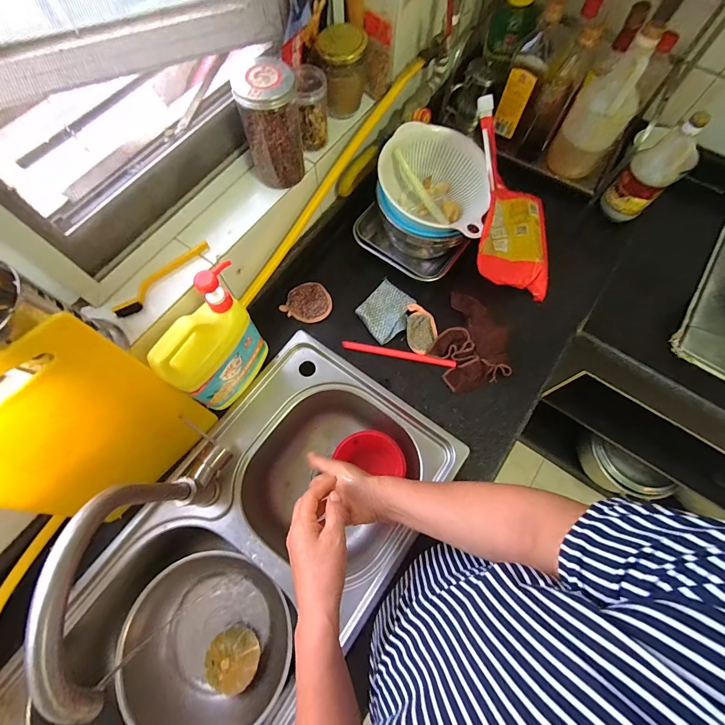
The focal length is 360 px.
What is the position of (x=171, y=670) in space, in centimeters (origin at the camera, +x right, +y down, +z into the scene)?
(-33.0, 53.2, 62.2)

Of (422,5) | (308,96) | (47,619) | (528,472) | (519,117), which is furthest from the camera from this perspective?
(528,472)

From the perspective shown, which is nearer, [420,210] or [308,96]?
[308,96]

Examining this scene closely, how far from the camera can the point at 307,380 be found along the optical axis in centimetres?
67.6

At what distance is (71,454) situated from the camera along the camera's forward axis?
0.471 m

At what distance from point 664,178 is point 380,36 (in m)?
0.573

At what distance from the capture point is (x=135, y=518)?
1.855 feet

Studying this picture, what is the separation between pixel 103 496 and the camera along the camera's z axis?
35.0cm

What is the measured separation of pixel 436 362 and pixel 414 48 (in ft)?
1.906

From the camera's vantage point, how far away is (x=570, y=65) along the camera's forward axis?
25.83 inches

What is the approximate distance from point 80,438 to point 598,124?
3.325ft

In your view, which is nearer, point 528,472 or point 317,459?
point 317,459

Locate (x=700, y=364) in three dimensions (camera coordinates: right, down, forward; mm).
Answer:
(628, 3, 668)

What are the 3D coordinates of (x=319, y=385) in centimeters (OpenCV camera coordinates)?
(-8.1, 4.3, 67.4)

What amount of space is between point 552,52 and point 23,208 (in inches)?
34.84

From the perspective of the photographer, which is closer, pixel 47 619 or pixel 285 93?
pixel 47 619

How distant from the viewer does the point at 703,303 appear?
69.3cm

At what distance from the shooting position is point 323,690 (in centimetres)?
32.5

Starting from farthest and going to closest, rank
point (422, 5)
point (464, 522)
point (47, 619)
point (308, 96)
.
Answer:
1. point (422, 5)
2. point (308, 96)
3. point (464, 522)
4. point (47, 619)

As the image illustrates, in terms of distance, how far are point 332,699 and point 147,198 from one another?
63.2 centimetres

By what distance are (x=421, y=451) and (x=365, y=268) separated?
415 mm

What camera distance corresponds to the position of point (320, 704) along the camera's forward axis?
0.321 metres

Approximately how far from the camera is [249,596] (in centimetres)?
69.2
